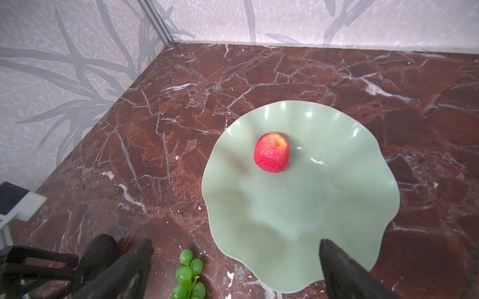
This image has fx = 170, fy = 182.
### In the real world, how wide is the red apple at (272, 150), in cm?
5.2

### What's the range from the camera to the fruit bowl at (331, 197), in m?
0.231

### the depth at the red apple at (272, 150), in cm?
24.3

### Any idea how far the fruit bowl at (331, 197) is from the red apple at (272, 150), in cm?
10.1

